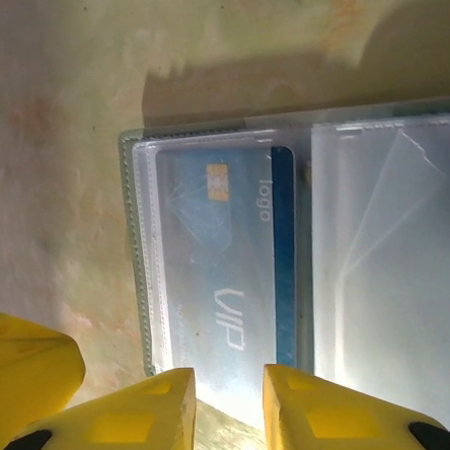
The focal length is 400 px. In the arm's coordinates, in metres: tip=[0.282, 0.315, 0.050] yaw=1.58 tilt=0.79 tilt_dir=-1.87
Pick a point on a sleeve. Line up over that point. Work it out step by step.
Sleeve: at (229, 259)
Spot straight below the gripper: (294, 343)
Error right in the picture ~ -0.023 m
Error up in the picture ~ 0.021 m
Picture right, in the arm's axes = (cos(yaw), sin(yaw)) = (cos(1.58), sin(1.58)) = (-0.009, 1.000)
Picture up, in the arm's axes = (-sin(yaw), cos(yaw)) = (-1.000, -0.009)
Move = error right * picture right + error up * picture up = -0.023 * (-0.009, 1.000) + 0.021 * (-1.000, -0.009) = (-0.021, -0.023) m
Goal = tip + move = (0.282, 0.315) + (-0.021, -0.023) = (0.261, 0.292) m
Length of the move = sqrt((-0.021)**2 + (-0.023)**2) = 0.031 m
Lined up to begin with (within 0.02 m)? 0.031 >= 0.02, so no
